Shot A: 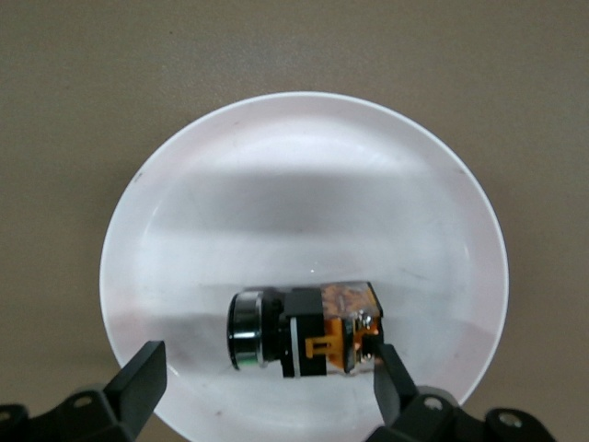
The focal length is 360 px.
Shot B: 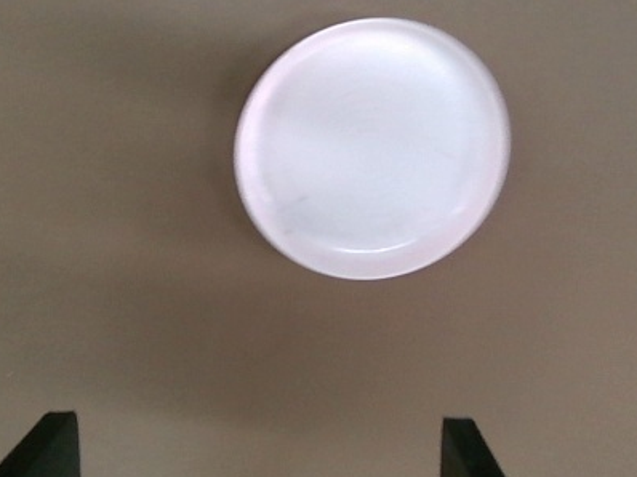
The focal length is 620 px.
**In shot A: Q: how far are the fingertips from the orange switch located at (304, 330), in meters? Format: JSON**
{"result_m": 0.025}

